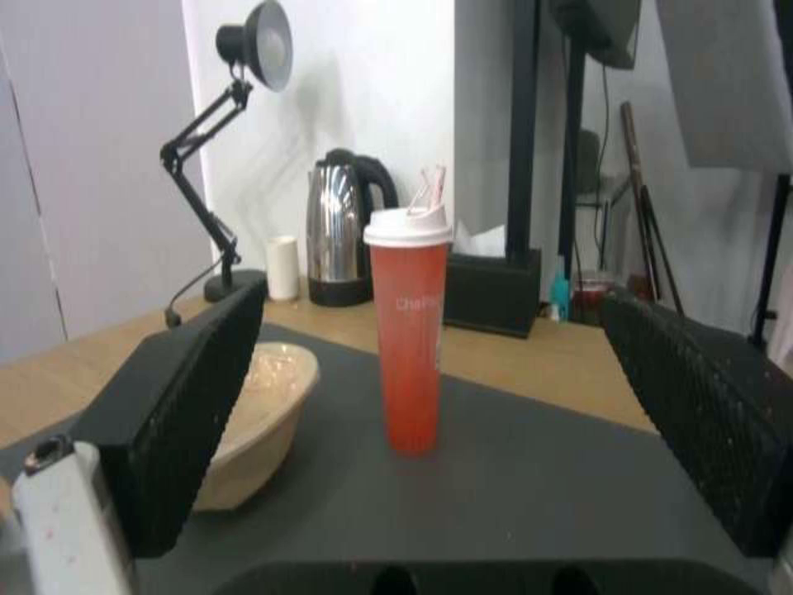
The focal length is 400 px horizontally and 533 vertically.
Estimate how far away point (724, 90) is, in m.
1.334
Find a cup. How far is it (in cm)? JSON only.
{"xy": [279, 249], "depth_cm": 84.2}
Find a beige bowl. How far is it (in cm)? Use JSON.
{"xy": [254, 445], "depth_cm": 34.5}
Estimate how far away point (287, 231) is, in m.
1.103
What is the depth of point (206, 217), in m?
0.920
